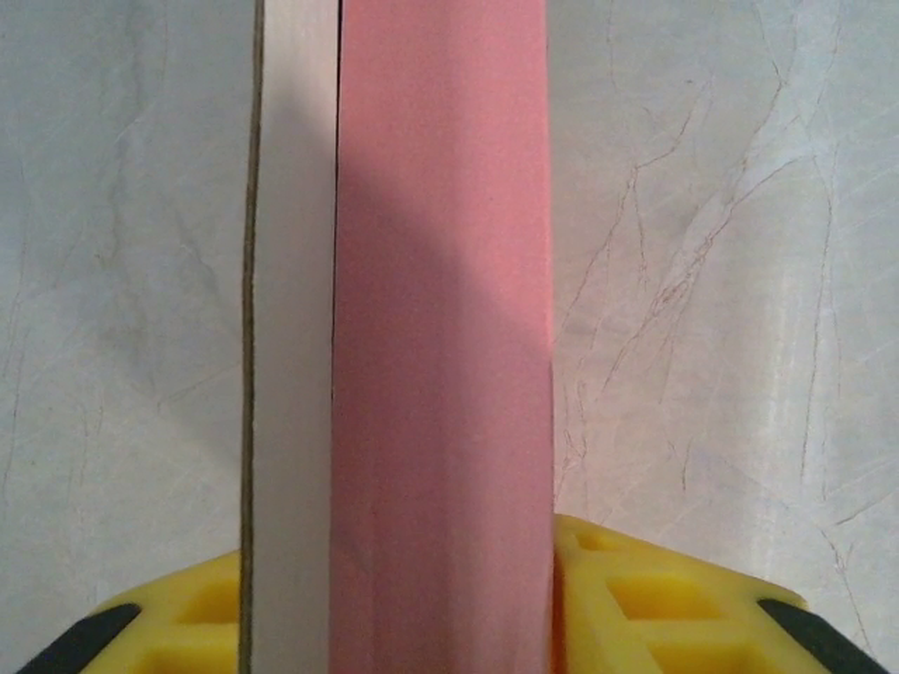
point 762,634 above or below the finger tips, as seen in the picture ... below
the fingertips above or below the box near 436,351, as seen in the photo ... below
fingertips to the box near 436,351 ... 46 millimetres
